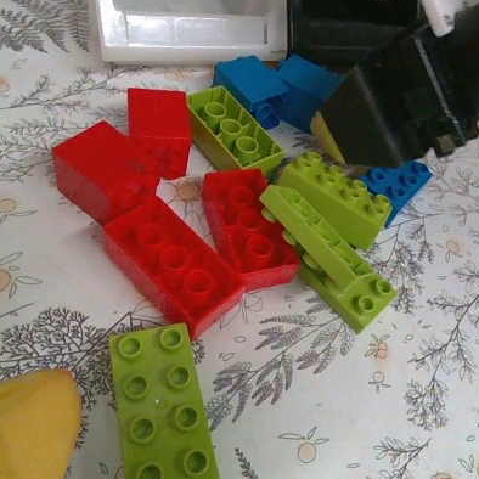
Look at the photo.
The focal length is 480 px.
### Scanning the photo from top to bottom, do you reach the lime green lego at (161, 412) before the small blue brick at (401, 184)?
no

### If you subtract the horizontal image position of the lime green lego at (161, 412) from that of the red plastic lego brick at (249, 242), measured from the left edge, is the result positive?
yes

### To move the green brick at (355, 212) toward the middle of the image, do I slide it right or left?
left

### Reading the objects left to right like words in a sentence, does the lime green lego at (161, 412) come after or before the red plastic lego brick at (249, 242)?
before

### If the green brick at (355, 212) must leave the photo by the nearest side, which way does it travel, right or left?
right

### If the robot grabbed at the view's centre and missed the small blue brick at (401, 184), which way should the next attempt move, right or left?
right

